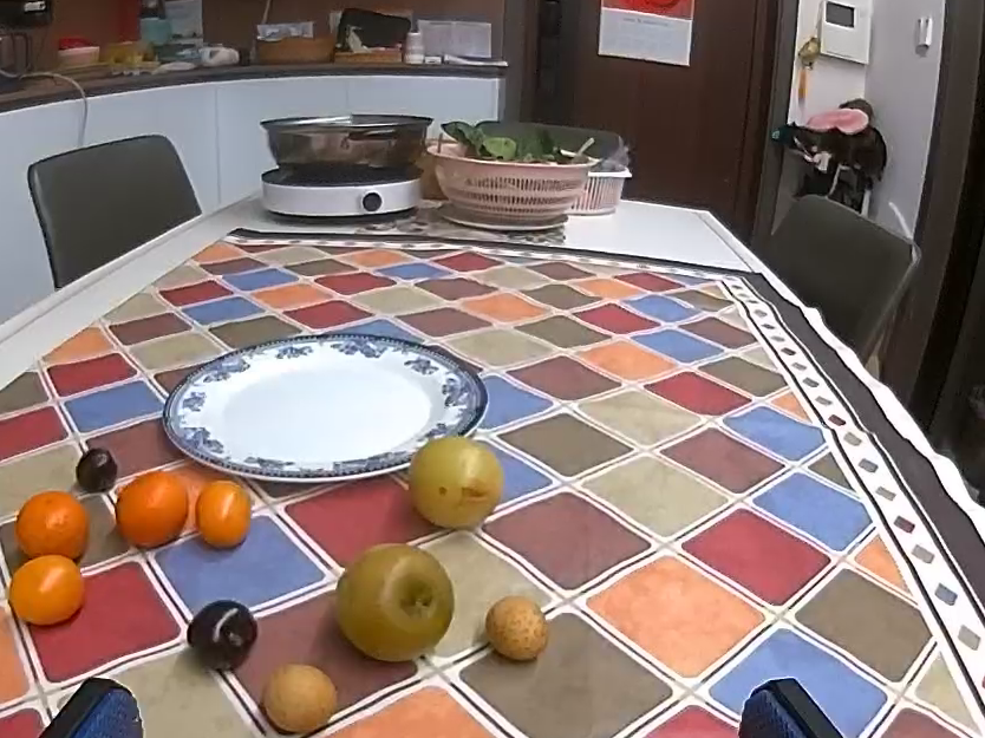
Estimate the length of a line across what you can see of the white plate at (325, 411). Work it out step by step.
Real span: about 21.8 cm
Opposite edges: (164, 427), (486, 389)
Apparent span = sqrt((486 - 164)^2 + (427 - 389)^2) = 324 px
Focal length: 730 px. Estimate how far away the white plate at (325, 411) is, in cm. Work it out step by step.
Depth = focal length * real span / apparent span = 730 * 21.8 / 324 = 49.1 cm
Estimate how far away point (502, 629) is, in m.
0.296
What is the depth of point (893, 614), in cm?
32.9
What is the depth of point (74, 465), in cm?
42.5
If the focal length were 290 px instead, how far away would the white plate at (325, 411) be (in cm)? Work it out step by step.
Depth = focal length * real span / apparent span = 290 * 21.8 / 324 = 19.5 cm
